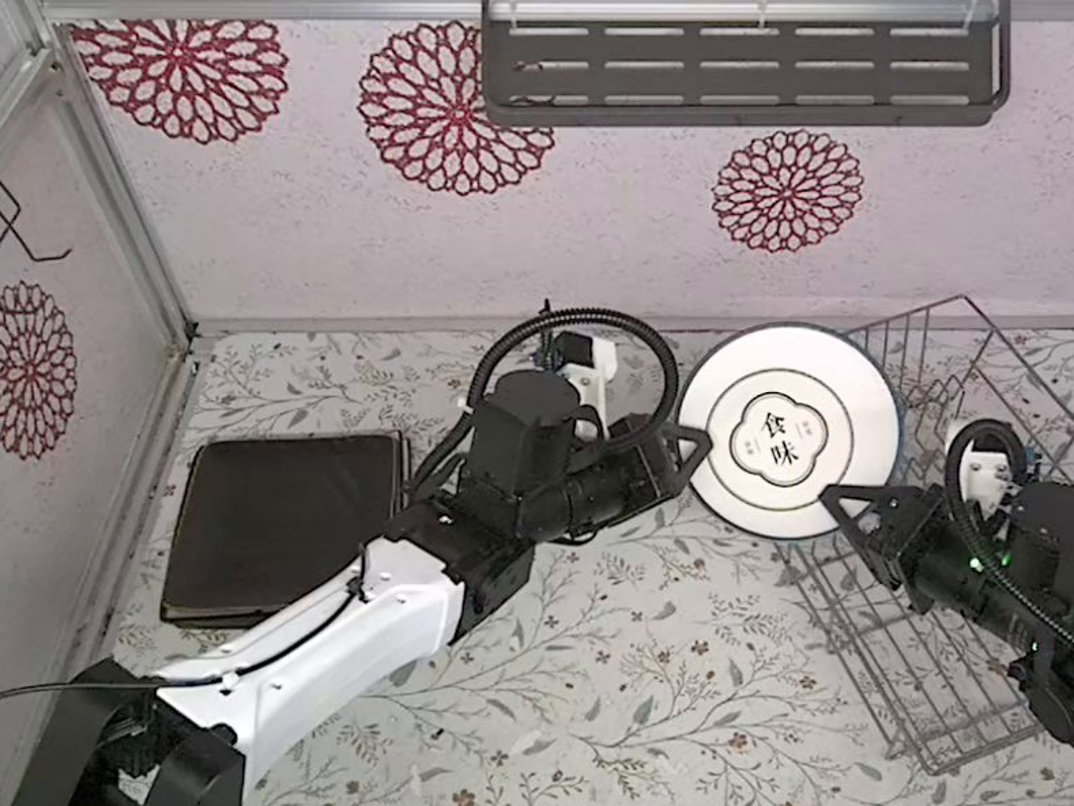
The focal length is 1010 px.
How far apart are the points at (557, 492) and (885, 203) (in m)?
0.65
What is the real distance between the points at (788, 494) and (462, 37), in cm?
55.0
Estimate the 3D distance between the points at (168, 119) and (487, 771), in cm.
73.4
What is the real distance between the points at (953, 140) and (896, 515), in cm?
54.4
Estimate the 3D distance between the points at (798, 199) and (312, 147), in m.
0.54
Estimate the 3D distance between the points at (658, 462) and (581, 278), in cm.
53.4
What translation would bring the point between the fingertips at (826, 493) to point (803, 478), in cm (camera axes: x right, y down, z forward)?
-1.8, -1.2, 0.4
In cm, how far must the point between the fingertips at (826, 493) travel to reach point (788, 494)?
3.0
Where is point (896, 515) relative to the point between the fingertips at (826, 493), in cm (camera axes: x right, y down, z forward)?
3.8, 1.1, -6.2
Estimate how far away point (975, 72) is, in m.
0.95
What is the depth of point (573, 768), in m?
0.90
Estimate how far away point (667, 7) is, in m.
0.94
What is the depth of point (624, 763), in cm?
89.7
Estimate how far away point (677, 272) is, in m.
1.23
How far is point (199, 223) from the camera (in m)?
1.16
